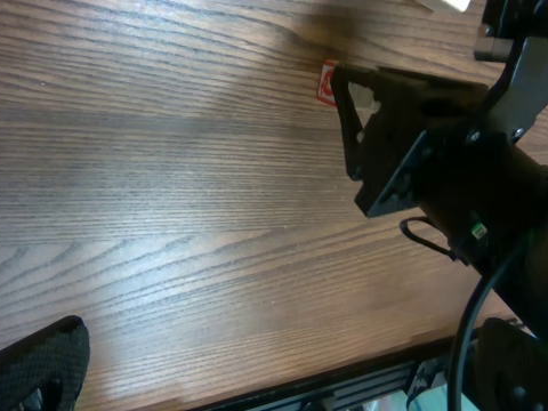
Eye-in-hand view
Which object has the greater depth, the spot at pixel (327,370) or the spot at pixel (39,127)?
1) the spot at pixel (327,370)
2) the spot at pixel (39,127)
1
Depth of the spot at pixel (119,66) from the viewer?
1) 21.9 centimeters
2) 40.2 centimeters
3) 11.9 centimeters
1
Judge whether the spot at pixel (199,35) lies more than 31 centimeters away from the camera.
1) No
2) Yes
1
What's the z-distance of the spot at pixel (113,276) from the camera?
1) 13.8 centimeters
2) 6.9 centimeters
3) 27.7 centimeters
3
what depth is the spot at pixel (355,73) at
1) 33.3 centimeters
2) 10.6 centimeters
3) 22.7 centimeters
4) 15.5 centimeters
3
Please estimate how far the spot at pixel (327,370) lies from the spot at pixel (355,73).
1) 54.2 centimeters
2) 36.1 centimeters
2
